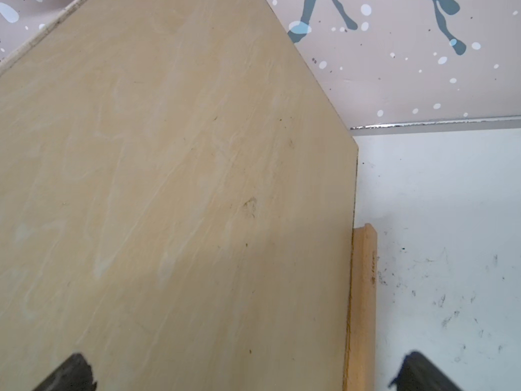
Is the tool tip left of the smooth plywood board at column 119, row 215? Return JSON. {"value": false}
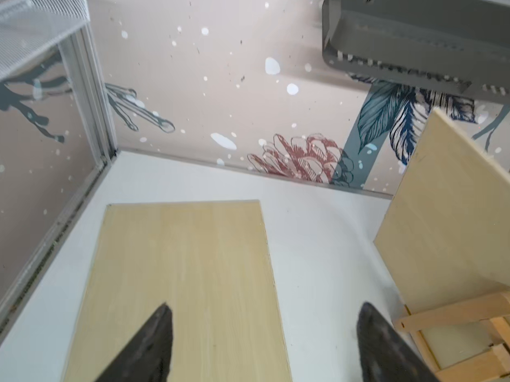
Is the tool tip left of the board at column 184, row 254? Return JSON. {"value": false}
